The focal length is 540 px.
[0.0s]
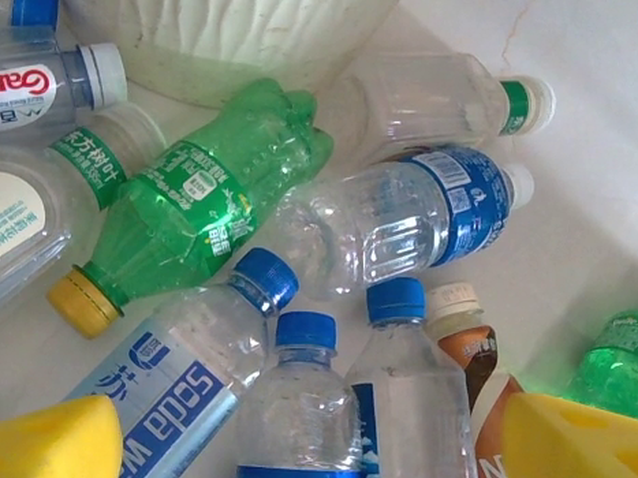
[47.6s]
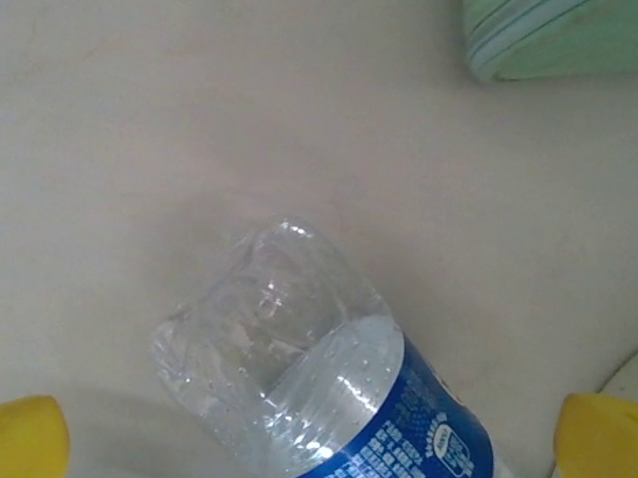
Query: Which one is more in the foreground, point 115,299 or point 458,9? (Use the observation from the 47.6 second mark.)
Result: point 115,299
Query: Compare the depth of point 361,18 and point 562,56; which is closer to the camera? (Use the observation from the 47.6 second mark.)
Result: point 562,56
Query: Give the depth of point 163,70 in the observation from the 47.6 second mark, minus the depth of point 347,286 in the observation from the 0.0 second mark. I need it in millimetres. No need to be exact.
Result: -90
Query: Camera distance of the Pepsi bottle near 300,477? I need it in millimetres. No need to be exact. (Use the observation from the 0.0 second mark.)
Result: 218
